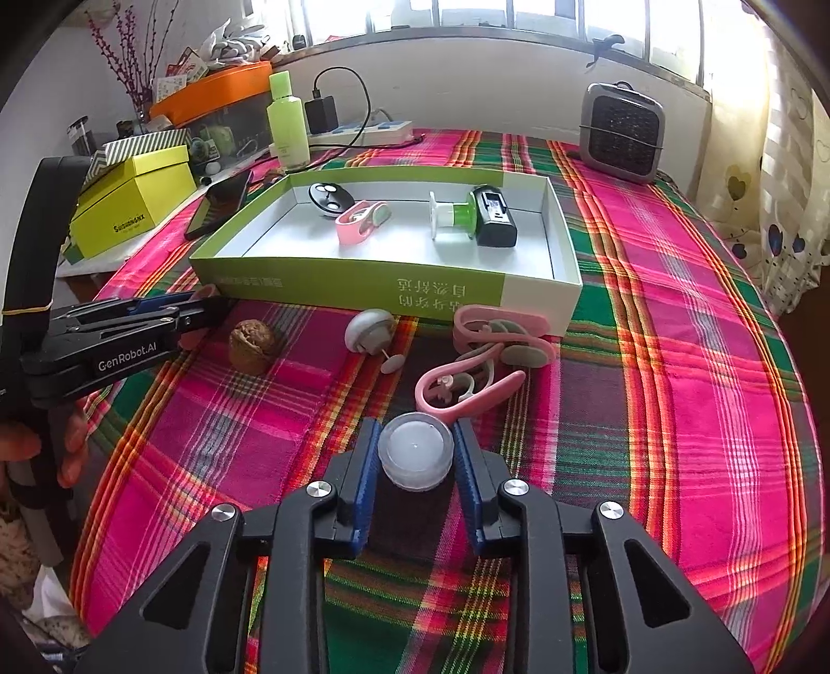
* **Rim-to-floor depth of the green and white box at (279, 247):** 4 cm
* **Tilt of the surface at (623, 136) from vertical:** 7 degrees
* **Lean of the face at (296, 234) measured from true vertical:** 89 degrees
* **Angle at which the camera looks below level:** 49 degrees
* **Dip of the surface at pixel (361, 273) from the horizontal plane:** 89 degrees
